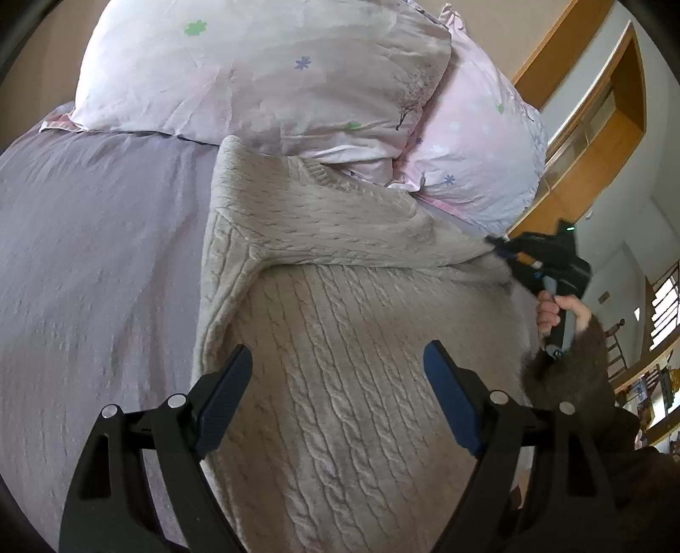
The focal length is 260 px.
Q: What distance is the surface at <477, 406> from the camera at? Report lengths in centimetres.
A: 7.0
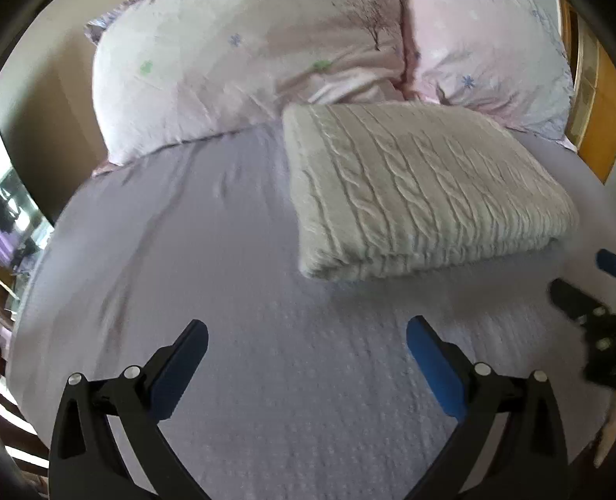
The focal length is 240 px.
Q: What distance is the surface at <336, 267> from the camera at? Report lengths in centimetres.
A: 11.9
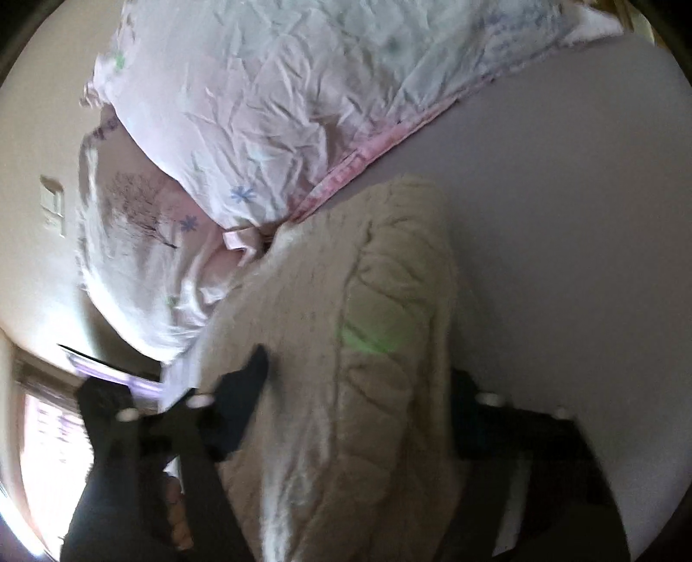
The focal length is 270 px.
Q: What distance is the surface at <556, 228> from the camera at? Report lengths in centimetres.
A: 9.3
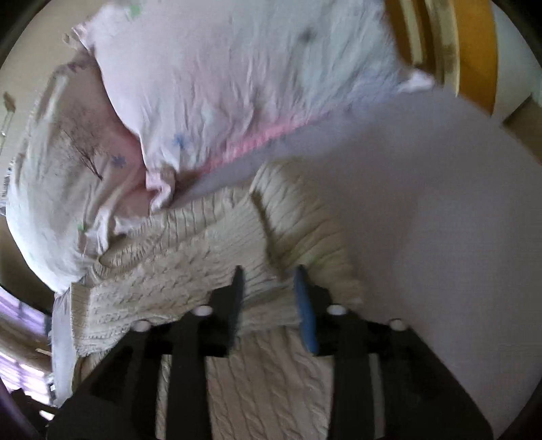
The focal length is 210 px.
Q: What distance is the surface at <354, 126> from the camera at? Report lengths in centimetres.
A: 23.0
